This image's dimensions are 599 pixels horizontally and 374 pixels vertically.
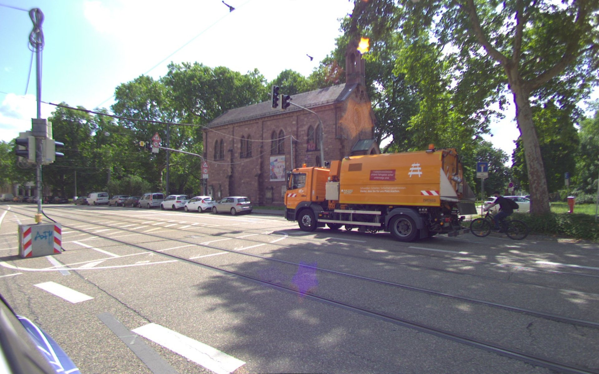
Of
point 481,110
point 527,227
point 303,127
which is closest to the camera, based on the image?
point 527,227

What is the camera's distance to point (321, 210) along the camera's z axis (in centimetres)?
1241

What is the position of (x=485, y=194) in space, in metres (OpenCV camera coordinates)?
(6.52, 0.27, 10.66)

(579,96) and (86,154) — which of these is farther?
(86,154)

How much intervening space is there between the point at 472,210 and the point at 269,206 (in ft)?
68.7

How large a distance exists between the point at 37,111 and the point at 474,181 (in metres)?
13.2

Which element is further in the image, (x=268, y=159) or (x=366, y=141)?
(x=268, y=159)

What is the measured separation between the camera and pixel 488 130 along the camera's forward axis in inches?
614

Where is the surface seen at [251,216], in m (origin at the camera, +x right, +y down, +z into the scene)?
(-3.03, 2.09, 21.99)

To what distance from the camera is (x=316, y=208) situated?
41.8ft

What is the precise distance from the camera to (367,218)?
13.1m

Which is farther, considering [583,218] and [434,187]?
[583,218]

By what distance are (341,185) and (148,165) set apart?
45.7 meters

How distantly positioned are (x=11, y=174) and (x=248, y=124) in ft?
252

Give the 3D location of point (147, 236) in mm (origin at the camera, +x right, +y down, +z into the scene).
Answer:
(-5000, 1681, 10580)

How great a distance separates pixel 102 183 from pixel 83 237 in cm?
6342

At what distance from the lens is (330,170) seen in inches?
513

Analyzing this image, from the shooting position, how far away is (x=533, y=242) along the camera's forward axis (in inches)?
388

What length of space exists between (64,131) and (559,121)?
243ft

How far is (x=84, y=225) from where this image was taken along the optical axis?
14.1m

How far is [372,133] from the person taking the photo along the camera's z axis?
3427 cm

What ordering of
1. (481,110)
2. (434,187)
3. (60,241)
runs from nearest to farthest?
1. (60,241)
2. (434,187)
3. (481,110)

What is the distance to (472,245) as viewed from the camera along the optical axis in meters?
8.82
